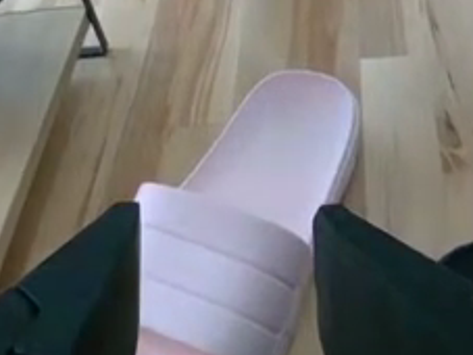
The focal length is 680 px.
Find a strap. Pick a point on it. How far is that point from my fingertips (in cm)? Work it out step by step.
Where the fingertips would meet: pixel (237, 239), depth: about 11.0 cm
Strap: pixel (223, 259), depth: about 32.6 cm
Ahead = object depth - fingertip depth = 32.6 - 11.0 = 21.6 cm
Right of the fingertips: about 1.3 cm
Down from the fingertips: about 4.8 cm
Total distance = sqrt(ahead^2 + right^2 + down^2) = sqrt(21.6^2 + 1.3^2 + 4.8^2) = 22.2 cm
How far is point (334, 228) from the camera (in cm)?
9.3
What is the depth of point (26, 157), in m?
0.431
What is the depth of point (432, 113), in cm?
43.4
